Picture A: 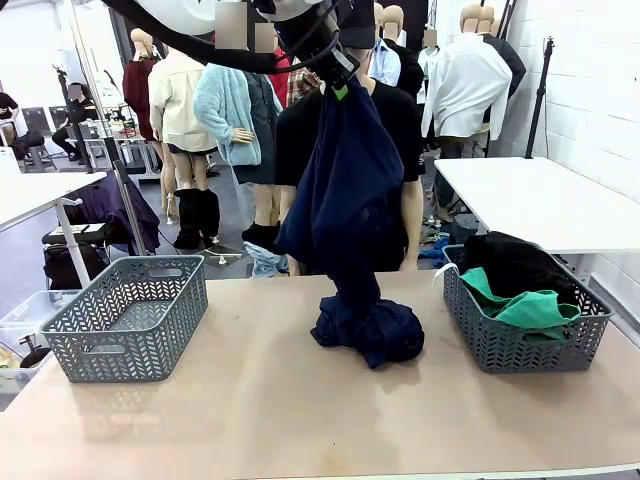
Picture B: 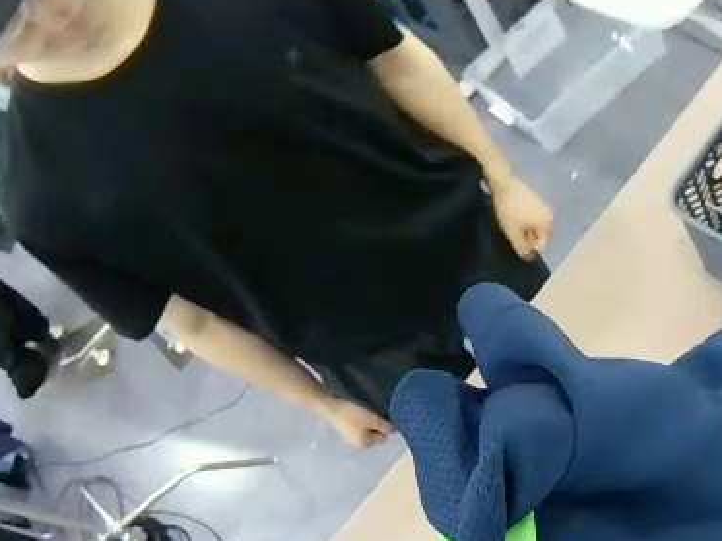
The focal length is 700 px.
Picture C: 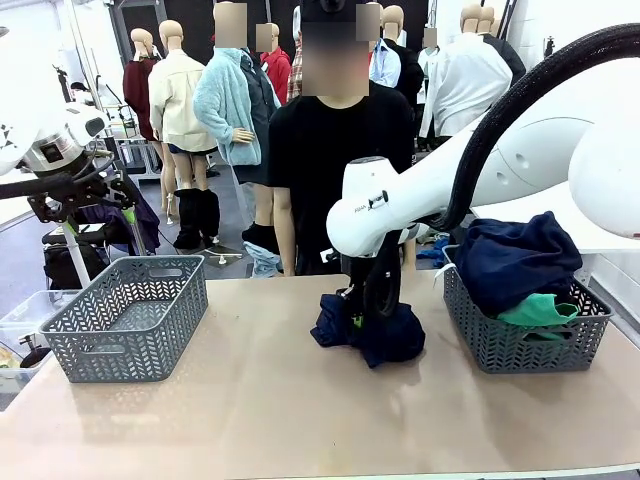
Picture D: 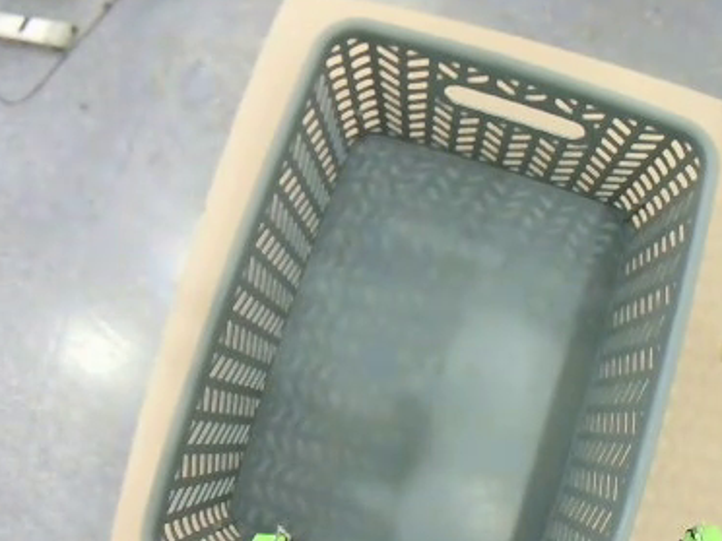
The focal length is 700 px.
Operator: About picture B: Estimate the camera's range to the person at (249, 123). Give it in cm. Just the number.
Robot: 65.2
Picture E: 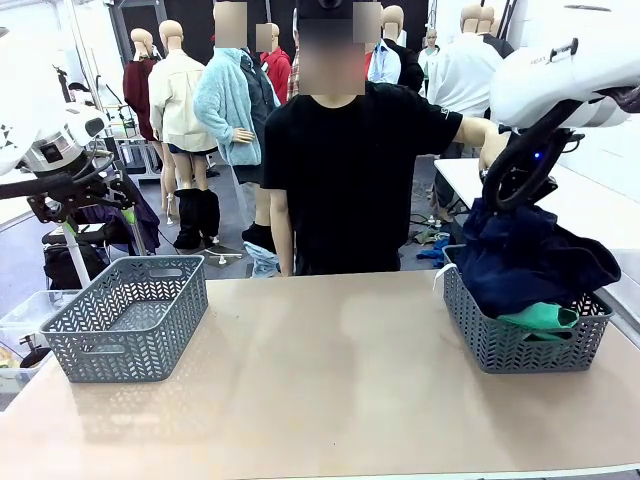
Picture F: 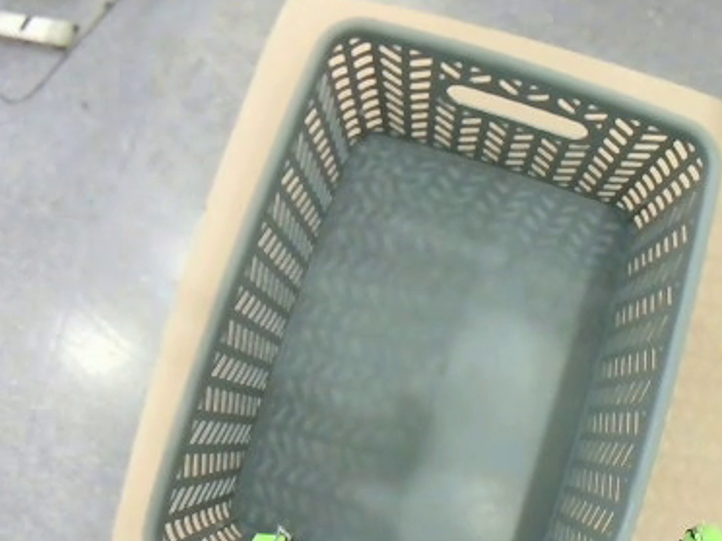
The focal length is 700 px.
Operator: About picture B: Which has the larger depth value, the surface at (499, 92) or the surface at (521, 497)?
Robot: surface at (499, 92)
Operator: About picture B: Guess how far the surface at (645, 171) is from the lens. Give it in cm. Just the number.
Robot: 73.7
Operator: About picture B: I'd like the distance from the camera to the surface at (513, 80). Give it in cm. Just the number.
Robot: 212.7
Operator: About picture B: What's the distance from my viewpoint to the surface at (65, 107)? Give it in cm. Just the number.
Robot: 58.1
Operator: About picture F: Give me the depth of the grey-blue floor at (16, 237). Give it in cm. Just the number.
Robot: 144.0
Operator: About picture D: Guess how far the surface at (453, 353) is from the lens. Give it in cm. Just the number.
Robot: 44.6
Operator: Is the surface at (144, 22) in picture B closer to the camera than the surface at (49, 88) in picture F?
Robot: Yes.
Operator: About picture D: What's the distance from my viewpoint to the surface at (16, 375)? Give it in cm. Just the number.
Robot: 137.4
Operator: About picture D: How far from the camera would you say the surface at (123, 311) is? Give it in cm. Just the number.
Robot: 137.8
